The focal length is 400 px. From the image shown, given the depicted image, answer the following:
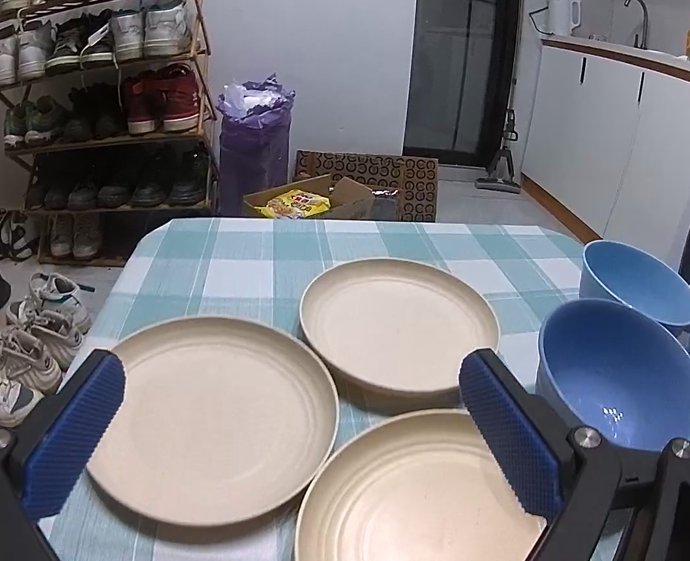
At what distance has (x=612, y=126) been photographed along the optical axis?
1.343 m

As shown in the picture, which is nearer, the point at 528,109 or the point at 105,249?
the point at 105,249

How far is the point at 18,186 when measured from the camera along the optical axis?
3.878 ft

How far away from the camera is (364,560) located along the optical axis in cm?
20.6

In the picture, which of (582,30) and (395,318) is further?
(582,30)

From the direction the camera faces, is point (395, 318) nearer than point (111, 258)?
Yes

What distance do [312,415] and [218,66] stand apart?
1150mm

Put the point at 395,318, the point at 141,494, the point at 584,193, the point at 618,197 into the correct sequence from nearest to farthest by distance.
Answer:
the point at 141,494 < the point at 395,318 < the point at 618,197 < the point at 584,193

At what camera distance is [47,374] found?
2.259 ft

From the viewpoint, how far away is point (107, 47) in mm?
753

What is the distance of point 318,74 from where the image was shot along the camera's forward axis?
3.732 feet

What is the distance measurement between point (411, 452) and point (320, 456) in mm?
68

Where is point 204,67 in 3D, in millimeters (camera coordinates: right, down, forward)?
(-417, -644, 1038)

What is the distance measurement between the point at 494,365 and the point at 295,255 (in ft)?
1.356

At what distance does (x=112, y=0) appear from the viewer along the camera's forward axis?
811 millimetres

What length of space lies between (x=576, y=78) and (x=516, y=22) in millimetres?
447

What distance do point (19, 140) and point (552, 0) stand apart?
7.858 feet

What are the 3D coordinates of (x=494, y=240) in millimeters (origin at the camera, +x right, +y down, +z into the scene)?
(234, -57, 593)

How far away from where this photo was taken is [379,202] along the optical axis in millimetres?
1260

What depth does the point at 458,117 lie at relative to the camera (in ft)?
6.408

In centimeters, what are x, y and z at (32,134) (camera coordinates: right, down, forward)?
(-87.6, -39.5, 82.3)

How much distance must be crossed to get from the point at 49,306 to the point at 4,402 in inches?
11.45

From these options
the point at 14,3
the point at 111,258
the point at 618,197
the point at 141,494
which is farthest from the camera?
the point at 618,197
